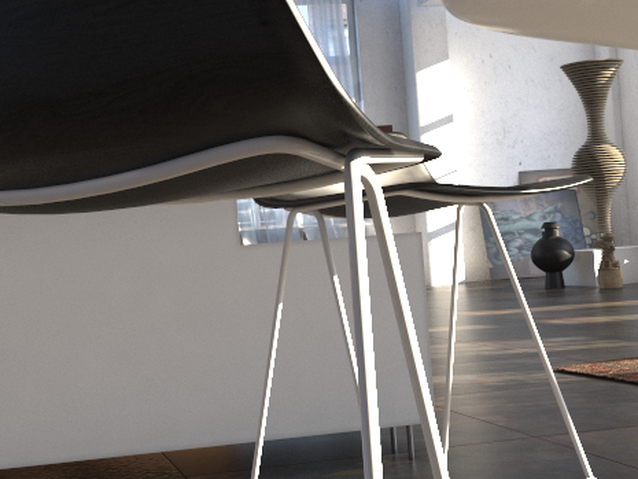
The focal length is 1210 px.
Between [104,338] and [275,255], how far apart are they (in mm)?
528

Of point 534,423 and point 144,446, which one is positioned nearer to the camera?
point 144,446

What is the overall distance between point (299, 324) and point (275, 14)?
2.82 meters

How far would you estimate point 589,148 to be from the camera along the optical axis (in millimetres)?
12959

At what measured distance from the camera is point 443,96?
1539 cm

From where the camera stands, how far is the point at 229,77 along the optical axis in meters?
0.64

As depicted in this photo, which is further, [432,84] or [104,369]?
[432,84]

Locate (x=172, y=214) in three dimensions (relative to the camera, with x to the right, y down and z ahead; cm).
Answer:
(-41, -7, 334)

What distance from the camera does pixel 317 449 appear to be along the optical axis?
12.6 feet

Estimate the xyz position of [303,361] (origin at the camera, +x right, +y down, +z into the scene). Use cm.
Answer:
(-4, 34, 343)

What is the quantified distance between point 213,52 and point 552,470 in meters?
2.82

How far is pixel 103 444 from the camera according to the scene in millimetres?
3275

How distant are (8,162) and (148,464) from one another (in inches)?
125

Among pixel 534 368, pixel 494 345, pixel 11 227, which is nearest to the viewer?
pixel 11 227

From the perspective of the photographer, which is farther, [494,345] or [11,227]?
[494,345]

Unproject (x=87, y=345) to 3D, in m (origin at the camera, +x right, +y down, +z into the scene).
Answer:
(-0.63, 0.29, 3.27)

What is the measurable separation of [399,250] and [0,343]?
1.15m

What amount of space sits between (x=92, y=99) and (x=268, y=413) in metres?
2.81

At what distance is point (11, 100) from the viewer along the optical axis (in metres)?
0.66

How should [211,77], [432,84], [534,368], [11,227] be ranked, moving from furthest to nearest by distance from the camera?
[432,84], [534,368], [11,227], [211,77]

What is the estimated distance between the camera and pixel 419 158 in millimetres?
903

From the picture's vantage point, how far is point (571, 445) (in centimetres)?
363

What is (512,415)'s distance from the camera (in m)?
4.28
